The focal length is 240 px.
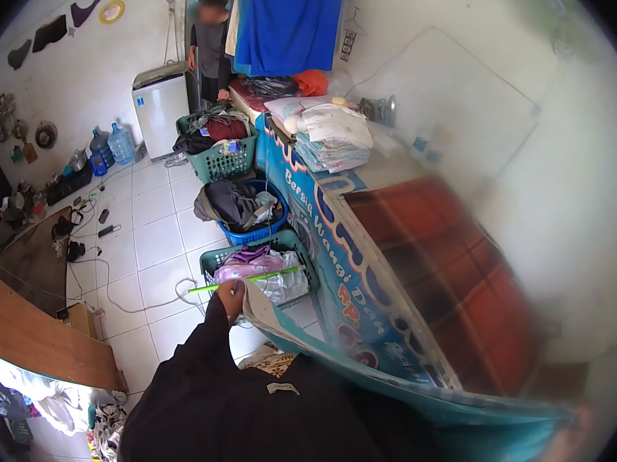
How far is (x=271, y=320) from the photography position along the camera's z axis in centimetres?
48.1

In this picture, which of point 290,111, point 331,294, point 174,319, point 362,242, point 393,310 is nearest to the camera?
point 393,310

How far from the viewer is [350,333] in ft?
3.105

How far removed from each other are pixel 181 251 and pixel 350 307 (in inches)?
47.41

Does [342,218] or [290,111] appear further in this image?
[290,111]

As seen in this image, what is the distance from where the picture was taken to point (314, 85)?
4.142 ft

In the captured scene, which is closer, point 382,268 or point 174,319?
point 382,268

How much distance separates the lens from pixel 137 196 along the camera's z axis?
1666 mm

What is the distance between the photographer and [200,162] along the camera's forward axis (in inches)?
45.48

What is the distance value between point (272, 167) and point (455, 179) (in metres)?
0.963

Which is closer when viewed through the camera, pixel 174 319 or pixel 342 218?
pixel 342 218

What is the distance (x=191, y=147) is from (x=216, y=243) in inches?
27.98

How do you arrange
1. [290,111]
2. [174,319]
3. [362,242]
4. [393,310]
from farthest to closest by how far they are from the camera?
[174,319] > [290,111] > [362,242] > [393,310]

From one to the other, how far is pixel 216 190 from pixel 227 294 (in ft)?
2.847

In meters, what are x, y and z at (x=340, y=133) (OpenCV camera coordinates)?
(0.113, -0.349, 0.789)

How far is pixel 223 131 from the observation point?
115.8cm

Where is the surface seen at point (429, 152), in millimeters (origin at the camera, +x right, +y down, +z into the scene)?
(599, -393, 1020)

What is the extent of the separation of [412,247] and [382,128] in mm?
731

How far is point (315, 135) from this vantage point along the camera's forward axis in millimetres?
780

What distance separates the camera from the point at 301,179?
992 mm

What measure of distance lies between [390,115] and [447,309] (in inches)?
40.60

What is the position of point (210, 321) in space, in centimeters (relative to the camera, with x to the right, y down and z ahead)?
(-20.3, 18.6, 43.6)

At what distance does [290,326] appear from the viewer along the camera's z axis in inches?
21.97
